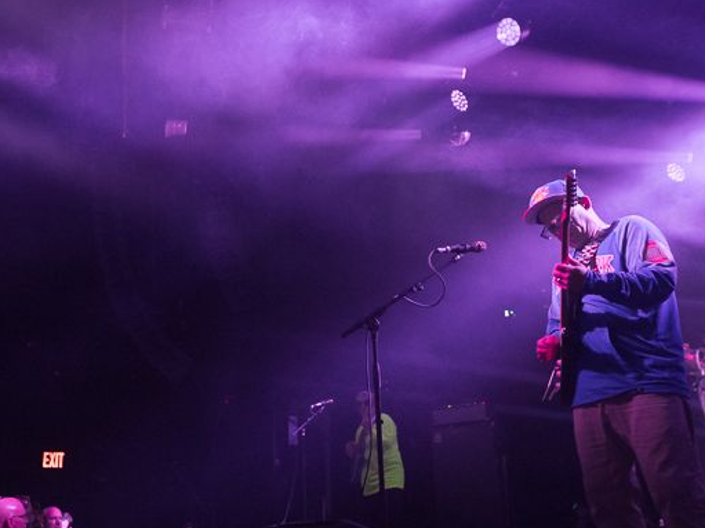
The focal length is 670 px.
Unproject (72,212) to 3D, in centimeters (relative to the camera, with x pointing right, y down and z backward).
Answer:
(-402, -72, -903)

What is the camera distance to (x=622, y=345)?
319cm

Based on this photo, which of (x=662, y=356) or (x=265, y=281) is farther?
(x=265, y=281)

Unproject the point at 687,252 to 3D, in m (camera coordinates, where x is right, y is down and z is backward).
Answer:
(3.95, -0.07, -9.16)

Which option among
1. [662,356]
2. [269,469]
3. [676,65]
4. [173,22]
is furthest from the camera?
[269,469]

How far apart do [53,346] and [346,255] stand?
5.09m

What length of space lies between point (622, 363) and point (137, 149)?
232 inches

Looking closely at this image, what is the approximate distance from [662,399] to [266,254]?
5002 mm

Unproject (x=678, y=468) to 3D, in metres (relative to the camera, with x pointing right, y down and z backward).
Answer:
(1.27, 0.84, -2.94)

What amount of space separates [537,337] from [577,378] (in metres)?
5.47

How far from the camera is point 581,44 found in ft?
22.2

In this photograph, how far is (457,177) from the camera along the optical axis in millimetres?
8065

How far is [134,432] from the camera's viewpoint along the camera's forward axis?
10.1 meters

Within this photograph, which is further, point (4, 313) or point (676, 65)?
point (4, 313)

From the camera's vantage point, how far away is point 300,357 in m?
8.02

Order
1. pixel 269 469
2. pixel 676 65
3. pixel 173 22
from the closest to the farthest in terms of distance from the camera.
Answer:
pixel 173 22
pixel 676 65
pixel 269 469

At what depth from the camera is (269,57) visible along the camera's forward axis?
601 cm

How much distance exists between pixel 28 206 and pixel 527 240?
6604mm

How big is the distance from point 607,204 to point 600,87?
161 cm

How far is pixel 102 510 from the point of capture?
32.0 feet

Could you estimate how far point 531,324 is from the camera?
28.0ft

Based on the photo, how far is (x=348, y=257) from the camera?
780 centimetres
